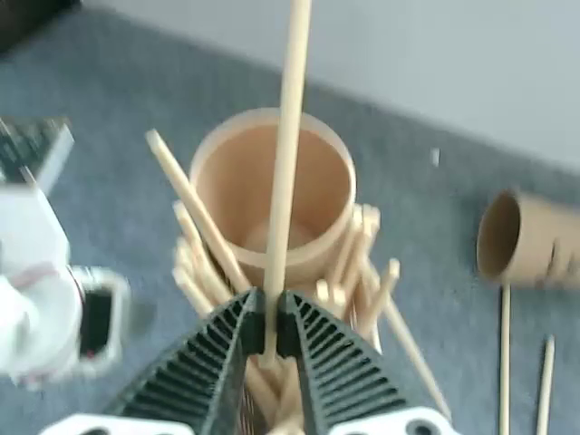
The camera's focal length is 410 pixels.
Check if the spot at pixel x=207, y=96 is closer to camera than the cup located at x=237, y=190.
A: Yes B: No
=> B
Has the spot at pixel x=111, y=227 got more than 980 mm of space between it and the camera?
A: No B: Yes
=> A
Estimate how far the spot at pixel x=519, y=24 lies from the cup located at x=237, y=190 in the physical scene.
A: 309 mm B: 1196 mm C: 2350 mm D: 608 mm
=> A
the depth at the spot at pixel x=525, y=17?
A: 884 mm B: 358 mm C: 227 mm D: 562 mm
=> B
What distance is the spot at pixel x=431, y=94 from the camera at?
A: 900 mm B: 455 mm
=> B
